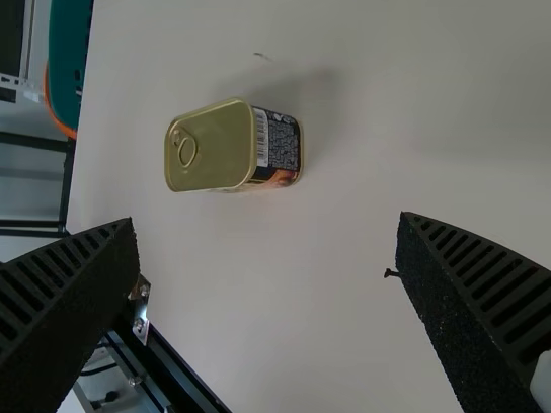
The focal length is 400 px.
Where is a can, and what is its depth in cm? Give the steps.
Position in the image: (232, 145)
Edge pixels: (232, 98), (234, 190)
Apparent size = √((234 - 232)² + (190 - 98)²) = 92 px
True size ≈ 5.9 cm
Distance = focal length · true size / apparent size = 400 · 5.9 / 92 = 25.7 cm
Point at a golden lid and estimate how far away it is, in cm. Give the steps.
Position in the image: (209, 144)
Edge pixels: (207, 106), (212, 188)
Apparent size = √((212 - 207)² + (188 - 106)²) = 82 px
True size ≈ 5.7 cm
Distance = focal length · true size / apparent size = 400 · 5.7 / 82 = 27.8 cm
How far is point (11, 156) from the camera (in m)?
2.240
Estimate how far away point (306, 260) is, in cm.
27.6
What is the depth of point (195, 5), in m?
0.365
